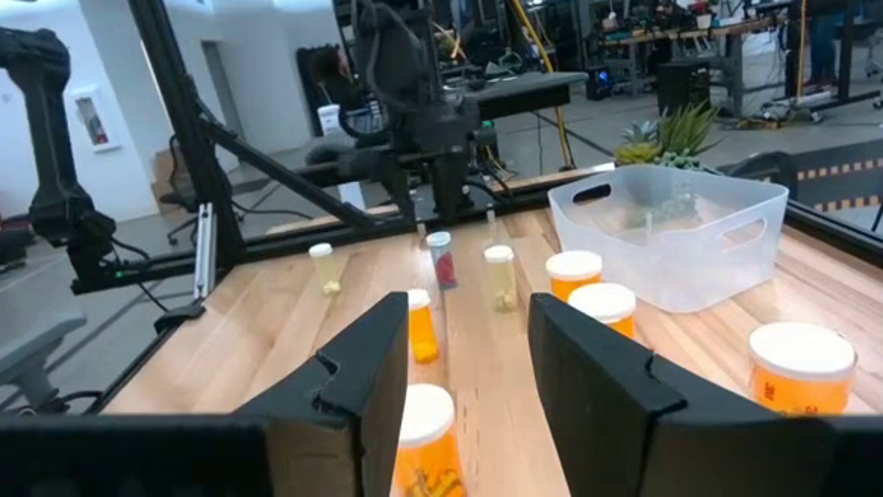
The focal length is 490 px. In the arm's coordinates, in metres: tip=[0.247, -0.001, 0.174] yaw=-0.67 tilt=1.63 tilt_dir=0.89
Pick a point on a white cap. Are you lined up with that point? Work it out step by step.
White cap: pixel (800, 350)
Going straight down, the gripper lands: below the picture
Error right in the picture ≈ 0.168 m
Error up in the picture ≈ 0.128 m
Picture right, in the arm's axes = (cos(yaw), sin(yaw)) = (cos(-0.67), sin(-0.67)) = (0.784, -0.621)
Picture up, in the arm's axes = (-sin(yaw), cos(yaw)) = (0.621, 0.784)
Move = error right × picture right + error up × picture up = 0.168 × (0.784, -0.621) + 0.128 × (0.621, 0.784) = (0.211, -0.004) m
Target = tip + move = (0.247, -0.001) + (0.211, -0.004) = (0.458, -0.005) m
Length of the move = √(0.211² + (-0.004)²) = 0.211 m
Lined up (within 0.02 m)? 0.211 ≥ 0.02, so no
